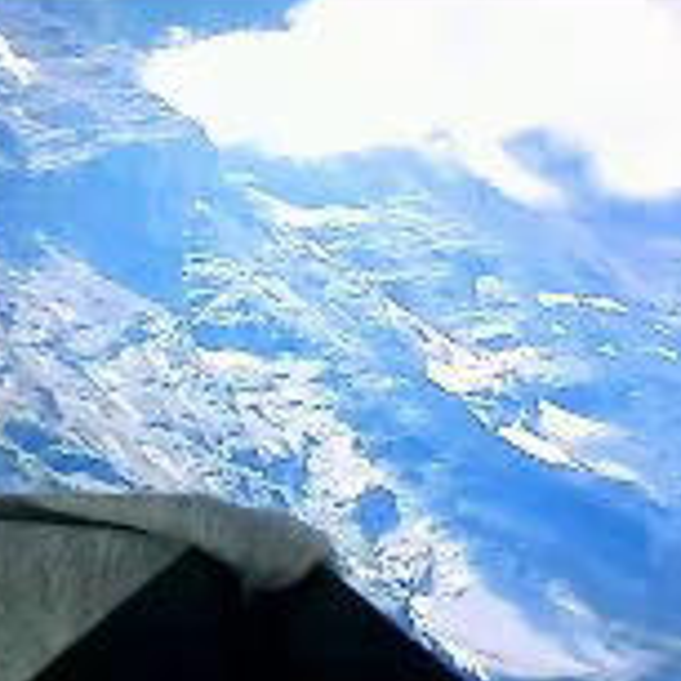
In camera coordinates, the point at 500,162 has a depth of 44.0 cm.
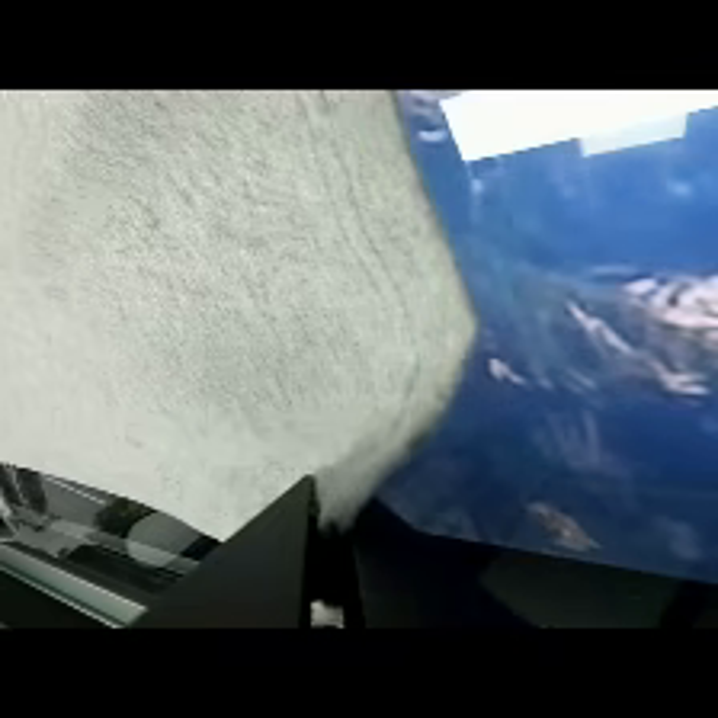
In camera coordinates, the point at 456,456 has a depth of 16.5 cm.
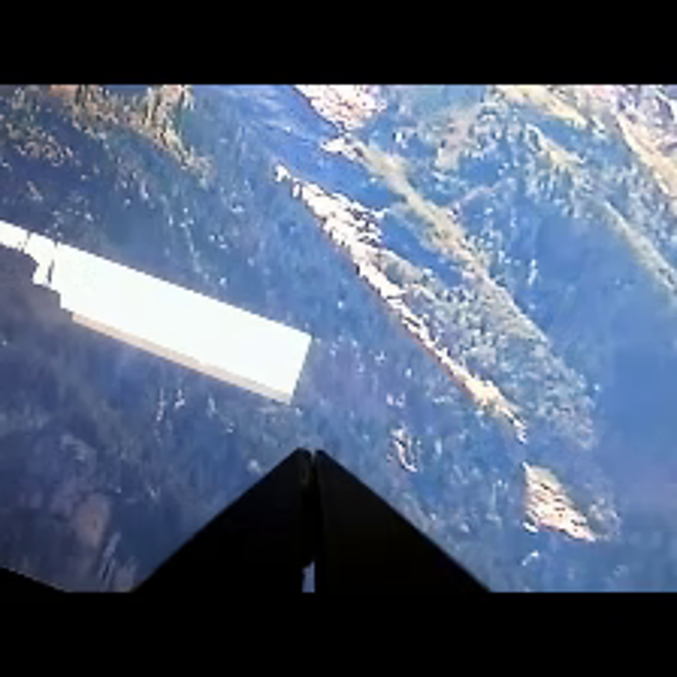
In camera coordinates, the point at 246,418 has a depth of 32.4 cm.
